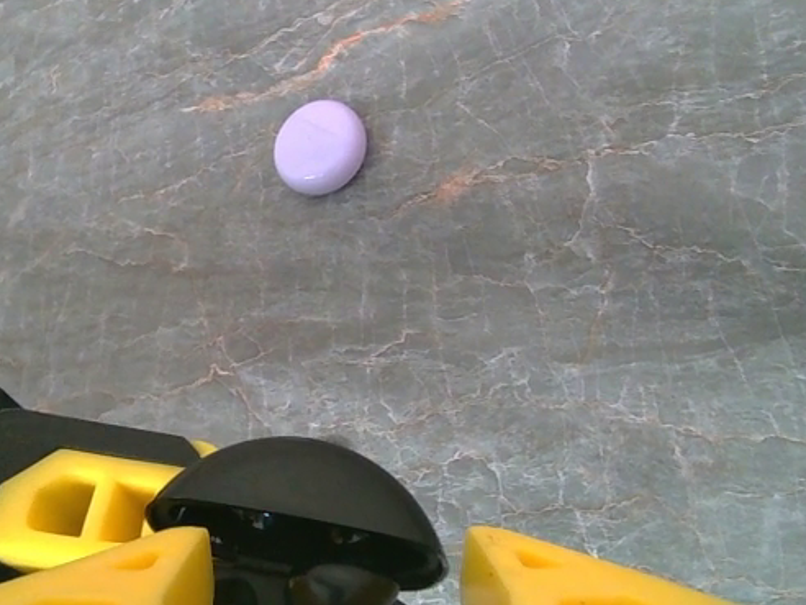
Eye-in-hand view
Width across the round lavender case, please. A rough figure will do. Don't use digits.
Forty-eight millimetres.

